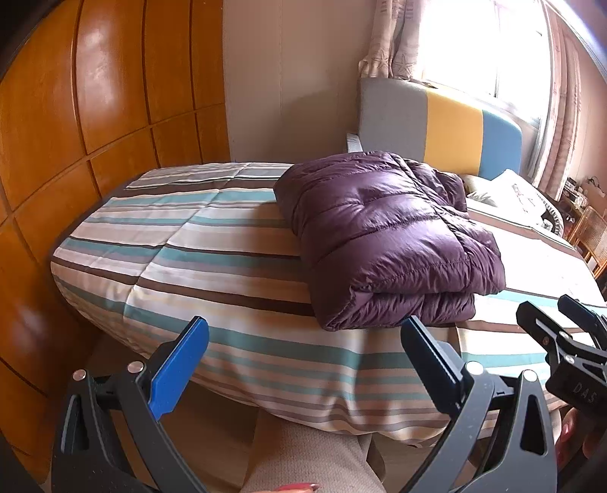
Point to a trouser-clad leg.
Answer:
[311,455]

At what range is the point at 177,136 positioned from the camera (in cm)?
102.4

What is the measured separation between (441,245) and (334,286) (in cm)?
13.7

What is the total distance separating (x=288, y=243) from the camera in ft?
1.213

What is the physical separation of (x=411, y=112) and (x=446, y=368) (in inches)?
51.14

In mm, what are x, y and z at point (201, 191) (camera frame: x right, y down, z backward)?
(-245, -146, -529)

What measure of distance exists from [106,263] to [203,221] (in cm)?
22.2

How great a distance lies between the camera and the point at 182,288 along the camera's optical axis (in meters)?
0.290

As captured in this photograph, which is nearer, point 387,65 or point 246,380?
point 246,380

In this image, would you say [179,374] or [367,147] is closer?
[179,374]

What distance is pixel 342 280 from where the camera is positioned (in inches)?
9.51

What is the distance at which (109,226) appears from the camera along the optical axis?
17.42 inches

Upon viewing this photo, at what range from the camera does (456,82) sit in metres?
0.995

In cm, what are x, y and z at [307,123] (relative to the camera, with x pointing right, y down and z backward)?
(4.4, -84.5, -140.4)

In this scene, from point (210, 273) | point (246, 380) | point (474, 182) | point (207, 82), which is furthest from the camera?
point (207, 82)

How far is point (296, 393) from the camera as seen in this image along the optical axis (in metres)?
0.212

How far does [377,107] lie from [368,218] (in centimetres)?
104.6

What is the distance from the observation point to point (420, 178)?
1.233 feet
